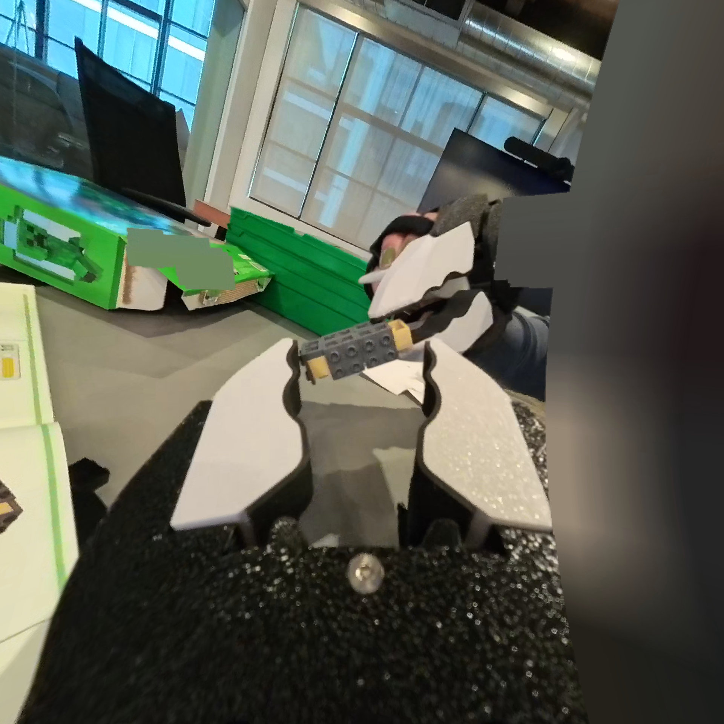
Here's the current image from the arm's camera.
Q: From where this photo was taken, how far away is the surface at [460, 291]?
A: 19.5 cm
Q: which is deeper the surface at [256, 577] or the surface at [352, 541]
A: the surface at [352, 541]
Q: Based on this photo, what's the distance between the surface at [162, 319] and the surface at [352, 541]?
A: 31.1 cm
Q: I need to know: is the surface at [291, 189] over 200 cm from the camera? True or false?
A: true
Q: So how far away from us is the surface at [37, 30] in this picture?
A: 333.7 cm
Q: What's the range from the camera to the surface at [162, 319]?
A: 34.2 cm
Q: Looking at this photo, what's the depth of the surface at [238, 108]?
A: 338.4 cm
